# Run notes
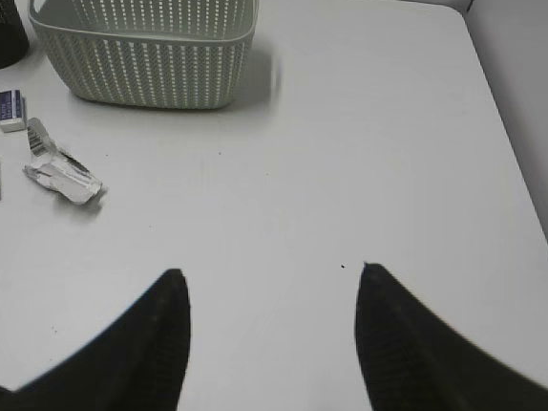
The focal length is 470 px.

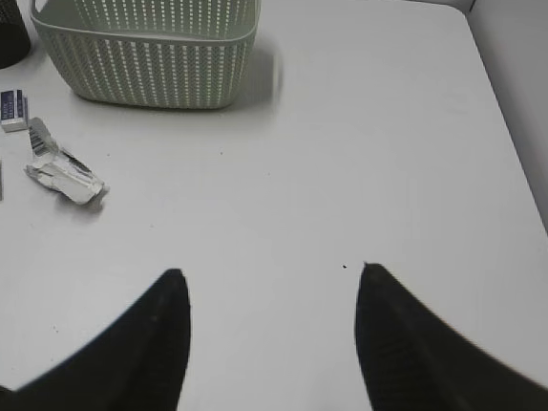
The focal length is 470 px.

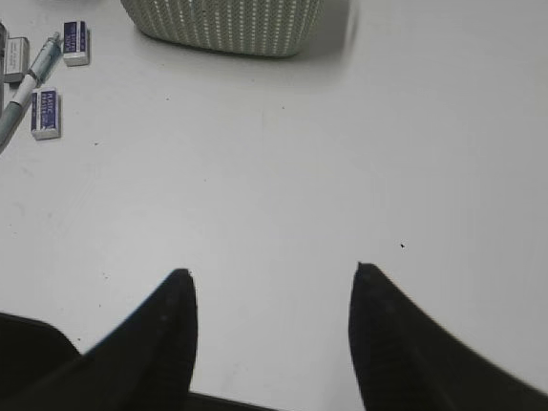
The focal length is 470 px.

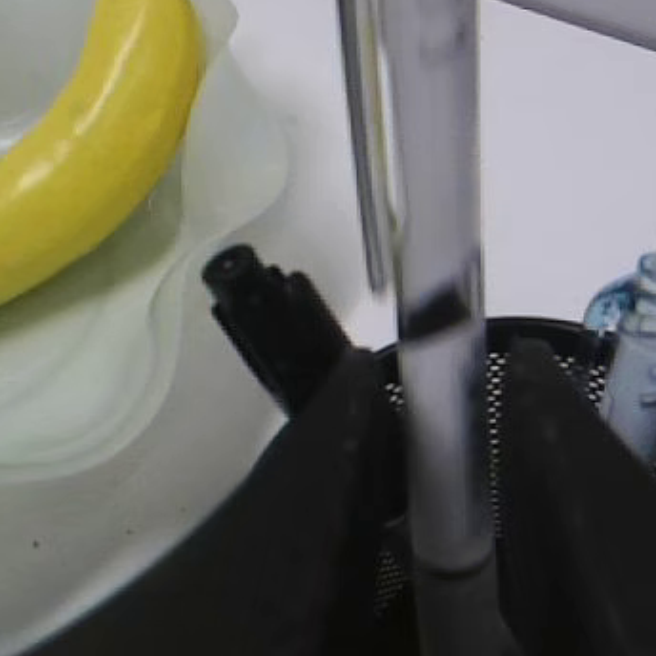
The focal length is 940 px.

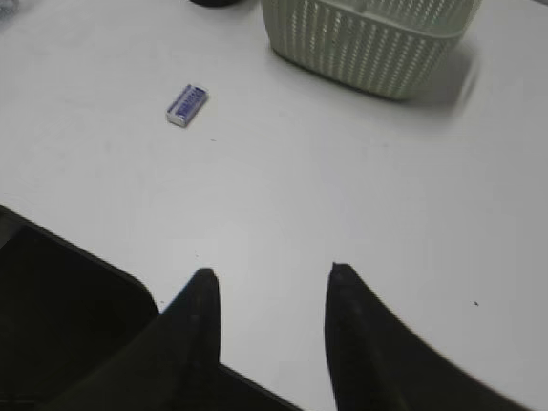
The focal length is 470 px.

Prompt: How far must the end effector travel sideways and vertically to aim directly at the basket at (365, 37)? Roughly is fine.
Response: right 0.09m and up 0.04m

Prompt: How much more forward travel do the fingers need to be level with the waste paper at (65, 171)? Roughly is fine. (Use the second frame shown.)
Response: 0.29m

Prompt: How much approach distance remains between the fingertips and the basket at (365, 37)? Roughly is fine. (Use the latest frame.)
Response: 0.34m

